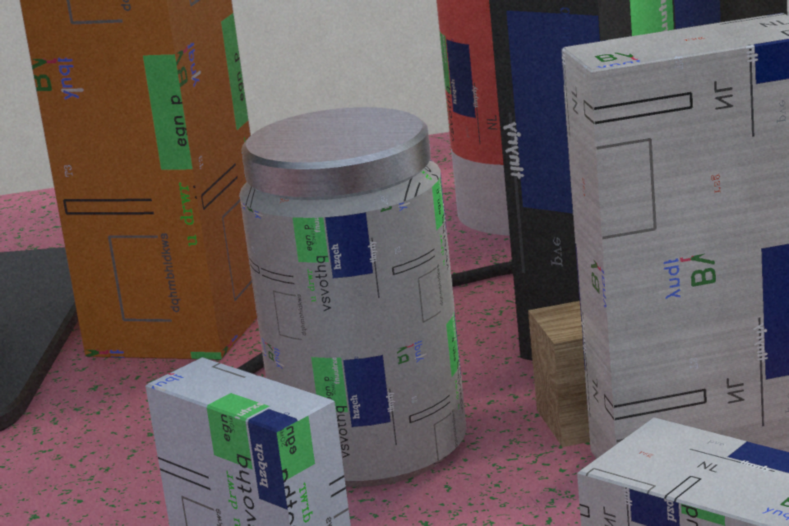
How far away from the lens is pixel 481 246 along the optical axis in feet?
3.11

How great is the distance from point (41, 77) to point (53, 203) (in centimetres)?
29.0

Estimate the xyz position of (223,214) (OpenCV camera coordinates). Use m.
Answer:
(-0.081, -0.023, 0.844)

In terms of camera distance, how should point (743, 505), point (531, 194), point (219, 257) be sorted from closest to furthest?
1. point (743, 505)
2. point (531, 194)
3. point (219, 257)

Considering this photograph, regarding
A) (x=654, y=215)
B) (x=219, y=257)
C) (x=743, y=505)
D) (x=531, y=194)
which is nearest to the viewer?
(x=743, y=505)

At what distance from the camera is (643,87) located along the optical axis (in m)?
0.63

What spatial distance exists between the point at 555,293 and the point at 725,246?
138mm

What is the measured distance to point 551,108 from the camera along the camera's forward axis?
75.0 centimetres

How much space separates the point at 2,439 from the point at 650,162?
1.063 ft

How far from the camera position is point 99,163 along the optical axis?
2.691 feet

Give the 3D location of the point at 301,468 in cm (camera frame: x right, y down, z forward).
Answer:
(-3.1, 6.9, 59.4)

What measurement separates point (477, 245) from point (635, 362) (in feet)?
0.95

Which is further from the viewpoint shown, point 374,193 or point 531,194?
point 531,194

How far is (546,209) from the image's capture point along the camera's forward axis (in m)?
0.77

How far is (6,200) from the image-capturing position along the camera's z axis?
3.639 ft

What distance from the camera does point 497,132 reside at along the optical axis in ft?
3.08

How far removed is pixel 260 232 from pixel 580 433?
0.513ft

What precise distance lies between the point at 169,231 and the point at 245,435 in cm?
24.5

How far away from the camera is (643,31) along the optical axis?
0.75 m

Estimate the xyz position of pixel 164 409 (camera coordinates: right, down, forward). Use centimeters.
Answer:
(-8.1, 5.1, 62.5)

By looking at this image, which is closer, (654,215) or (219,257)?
(654,215)

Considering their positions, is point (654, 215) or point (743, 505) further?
point (654, 215)

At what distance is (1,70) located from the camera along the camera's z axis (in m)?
3.29
